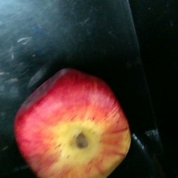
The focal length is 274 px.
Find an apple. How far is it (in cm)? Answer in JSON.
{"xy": [72, 132], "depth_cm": 14.9}
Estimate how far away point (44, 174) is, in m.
0.151
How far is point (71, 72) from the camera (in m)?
0.164
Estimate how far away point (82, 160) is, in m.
0.152
